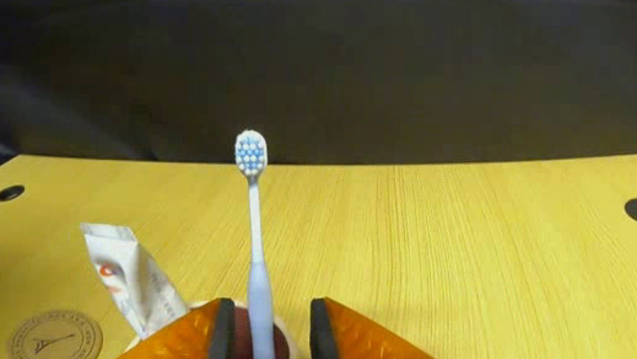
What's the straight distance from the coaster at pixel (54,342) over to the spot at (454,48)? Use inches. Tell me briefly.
The straight-line distance between the coaster at pixel (54,342) and the spot at (454,48) is 18.5 inches.
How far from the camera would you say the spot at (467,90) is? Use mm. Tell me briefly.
The distance between the lens and the spot at (467,90) is 381 millimeters.
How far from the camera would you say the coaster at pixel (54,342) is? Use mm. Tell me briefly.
The distance between the lens and the coaster at pixel (54,342) is 246 millimeters.
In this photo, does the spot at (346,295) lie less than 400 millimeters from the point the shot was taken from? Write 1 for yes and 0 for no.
1
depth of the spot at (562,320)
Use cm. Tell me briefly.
Measured from the camera, the spot at (562,320) is 23.3 centimeters away.
